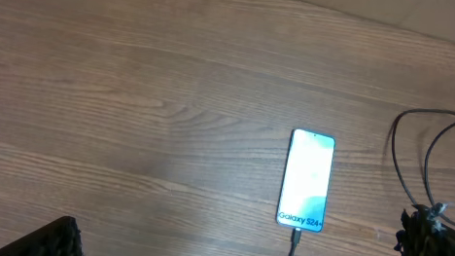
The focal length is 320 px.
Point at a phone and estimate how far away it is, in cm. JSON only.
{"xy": [302, 204], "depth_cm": 50.4}
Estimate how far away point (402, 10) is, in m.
0.574
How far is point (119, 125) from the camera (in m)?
0.498
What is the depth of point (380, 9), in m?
0.585
